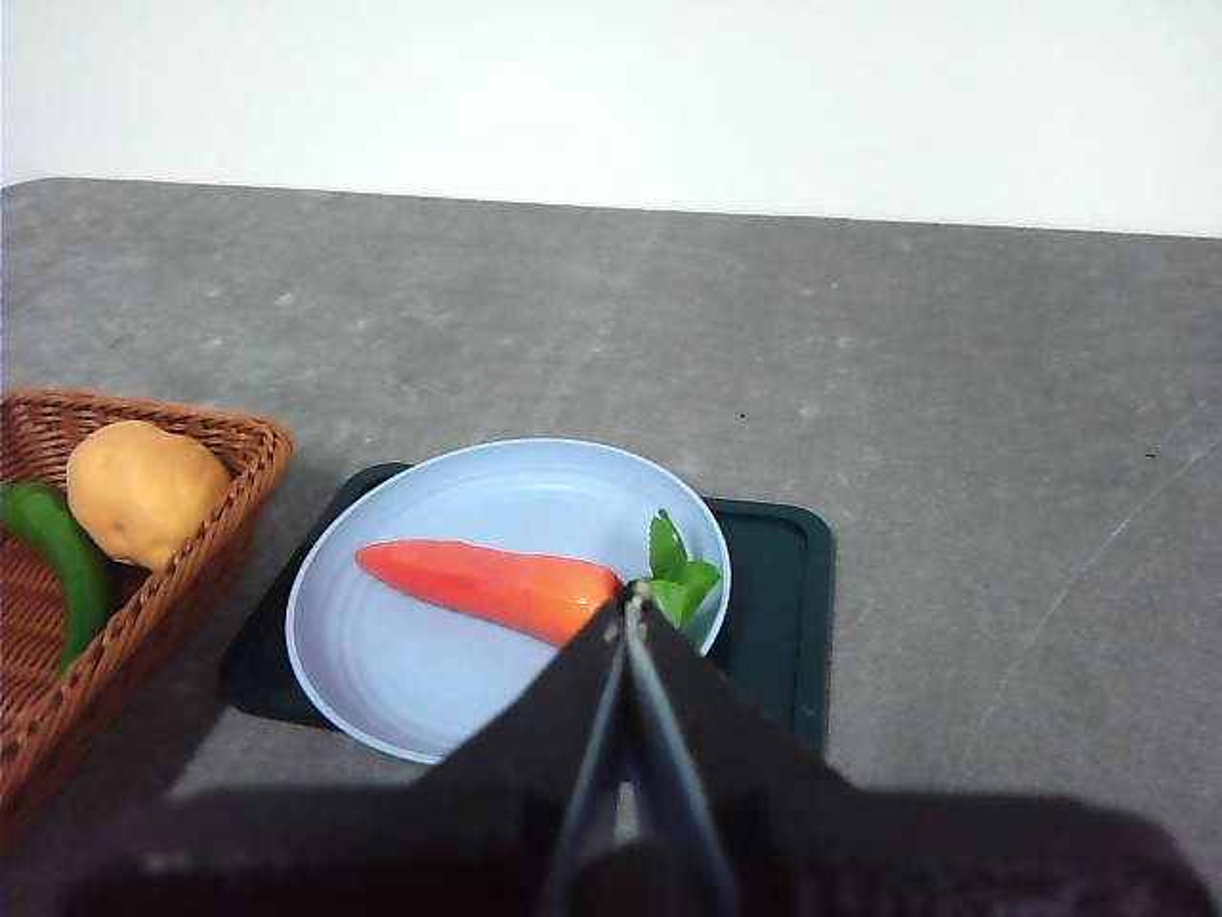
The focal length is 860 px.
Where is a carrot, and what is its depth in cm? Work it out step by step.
Pixel: (545, 597)
Edge pixels: (481, 616), (493, 548)
Apparent size = √((493 − 481)² + (616 − 548)²) = 69 px
True size ≈ 3.1 cm
Depth = focal length × true size / apparent size = 860 × 3.1 / 69 = 38.6 cm
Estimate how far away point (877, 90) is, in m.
0.671
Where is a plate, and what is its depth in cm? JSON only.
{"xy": [409, 673], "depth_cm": 38.2}
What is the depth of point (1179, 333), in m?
0.577
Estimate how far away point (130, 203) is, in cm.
83.2
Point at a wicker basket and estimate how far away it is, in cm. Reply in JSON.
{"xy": [52, 717], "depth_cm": 30.9}
